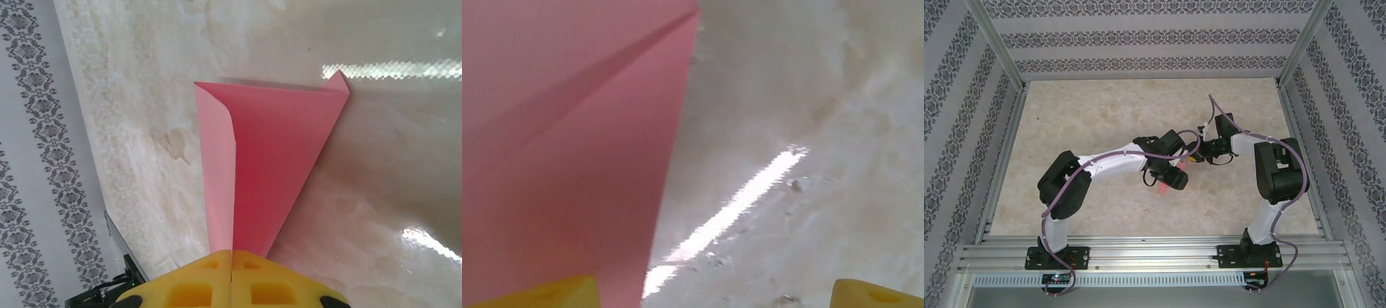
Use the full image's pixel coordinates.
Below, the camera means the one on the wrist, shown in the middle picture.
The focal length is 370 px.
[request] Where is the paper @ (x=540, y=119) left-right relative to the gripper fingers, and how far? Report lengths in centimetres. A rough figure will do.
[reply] Left 6 centimetres
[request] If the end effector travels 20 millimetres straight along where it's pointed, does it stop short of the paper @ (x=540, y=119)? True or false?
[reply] True
